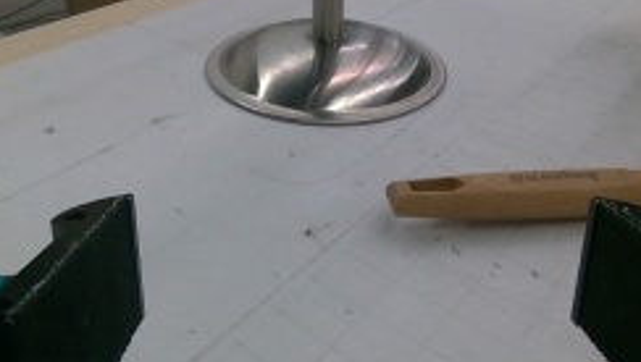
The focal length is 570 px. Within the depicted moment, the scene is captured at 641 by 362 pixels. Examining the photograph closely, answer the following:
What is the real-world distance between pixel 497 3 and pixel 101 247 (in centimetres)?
45.6

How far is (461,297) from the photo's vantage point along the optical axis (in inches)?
8.36

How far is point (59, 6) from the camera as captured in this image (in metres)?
2.207

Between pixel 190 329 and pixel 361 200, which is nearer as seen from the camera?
pixel 190 329

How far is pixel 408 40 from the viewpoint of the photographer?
1.276 feet

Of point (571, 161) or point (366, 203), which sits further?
point (571, 161)

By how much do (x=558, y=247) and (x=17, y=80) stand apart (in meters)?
0.314

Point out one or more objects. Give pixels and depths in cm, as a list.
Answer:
- handle (531, 198): 23.7 cm

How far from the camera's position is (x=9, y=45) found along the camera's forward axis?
1.252 ft

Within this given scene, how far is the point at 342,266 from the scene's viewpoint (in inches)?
8.80

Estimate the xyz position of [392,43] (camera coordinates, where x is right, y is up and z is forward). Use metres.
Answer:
(0.047, 0.091, 0.383)

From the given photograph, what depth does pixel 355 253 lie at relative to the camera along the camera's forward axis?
9.06 inches

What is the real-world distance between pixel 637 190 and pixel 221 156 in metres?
0.187

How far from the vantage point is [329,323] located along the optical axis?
20.0 centimetres

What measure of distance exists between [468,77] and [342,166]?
0.130m

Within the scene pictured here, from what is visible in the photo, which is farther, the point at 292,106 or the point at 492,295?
the point at 292,106

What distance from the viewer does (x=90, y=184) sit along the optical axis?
0.260m

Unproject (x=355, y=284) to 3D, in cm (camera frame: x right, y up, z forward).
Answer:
(1.3, -4.0, 21.6)
